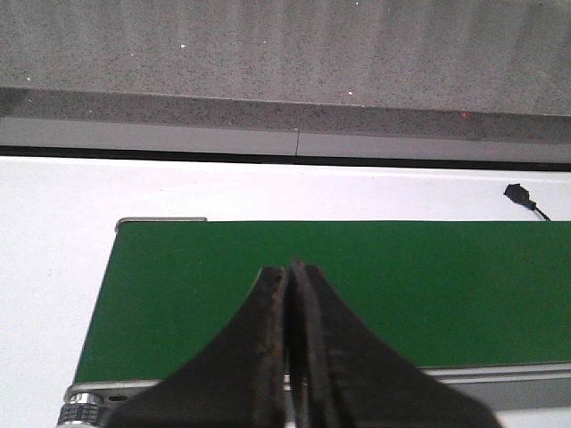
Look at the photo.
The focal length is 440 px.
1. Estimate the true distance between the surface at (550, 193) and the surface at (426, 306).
around 359 mm
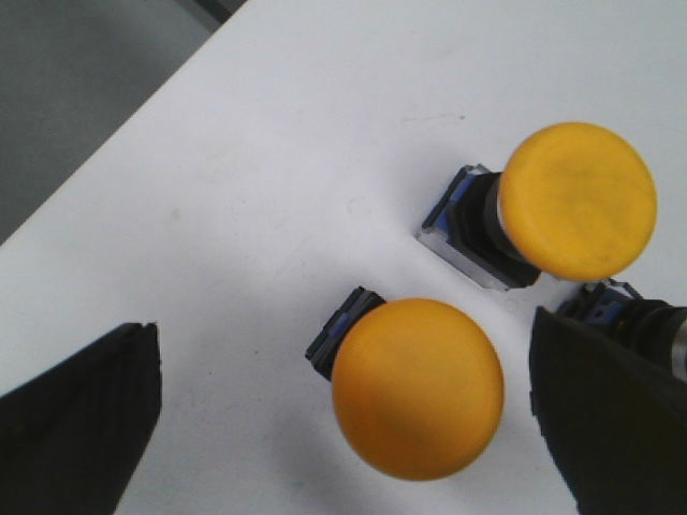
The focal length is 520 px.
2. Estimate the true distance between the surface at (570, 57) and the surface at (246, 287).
around 158 mm
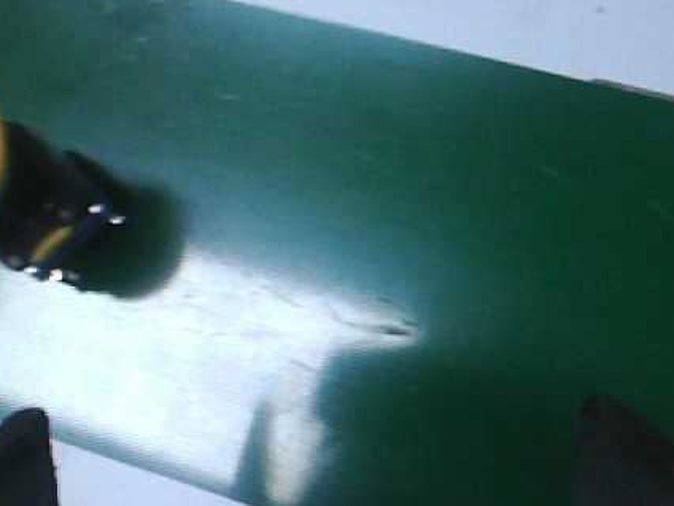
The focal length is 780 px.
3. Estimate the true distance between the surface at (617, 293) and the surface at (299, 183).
around 97 mm
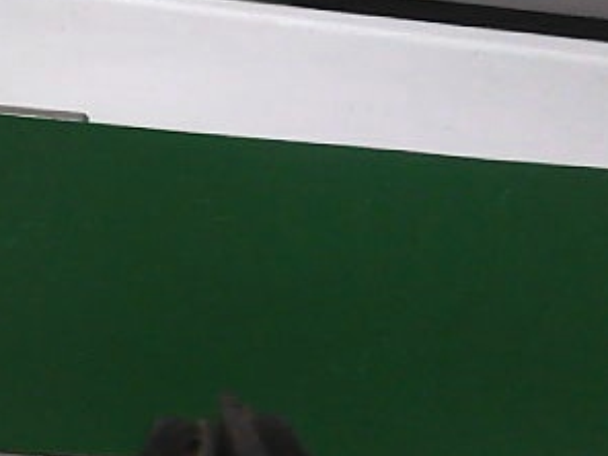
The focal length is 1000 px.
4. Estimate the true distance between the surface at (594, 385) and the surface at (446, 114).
around 223 mm
